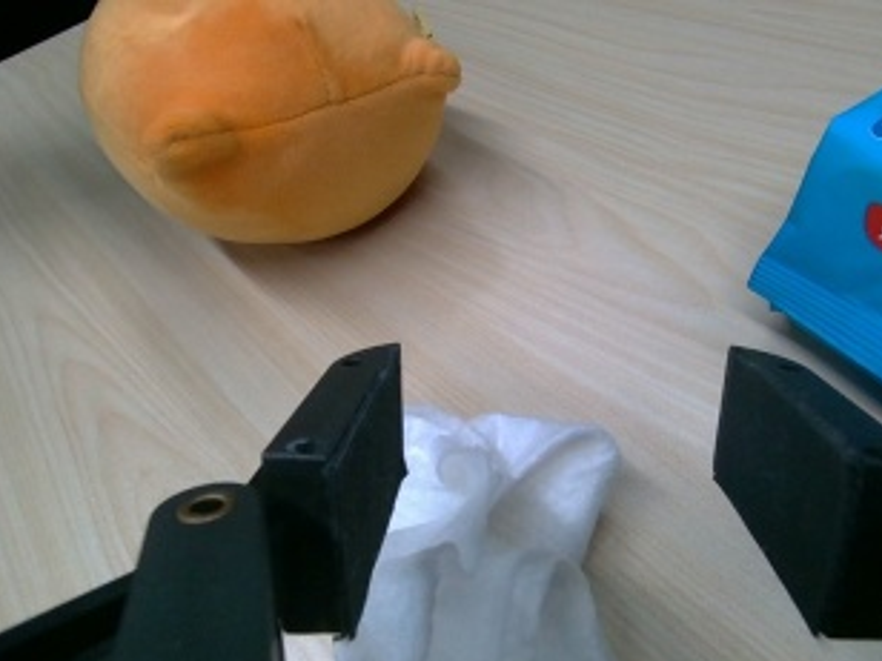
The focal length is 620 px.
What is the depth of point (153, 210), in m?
0.311
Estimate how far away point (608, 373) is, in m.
0.196
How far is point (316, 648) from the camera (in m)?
0.158
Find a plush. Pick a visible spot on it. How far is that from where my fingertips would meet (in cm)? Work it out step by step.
Where the fingertips would meet: pixel (549, 379), depth ≈ 11.2 cm
Plush: pixel (267, 101), depth ≈ 19.7 cm
Forward = object depth - fingertip depth = 19.7 - 11.2 = 8.5 cm
Right of the fingertips ≈ -8.3 cm
Down from the fingertips ≈ -8.3 cm
Straight-line distance = √(forward² + right² + down²) = √(8.5² + (-8.3)² + (-8.3)²) = 14.5 cm
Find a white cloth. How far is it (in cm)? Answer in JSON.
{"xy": [473, 588], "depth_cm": 11.7}
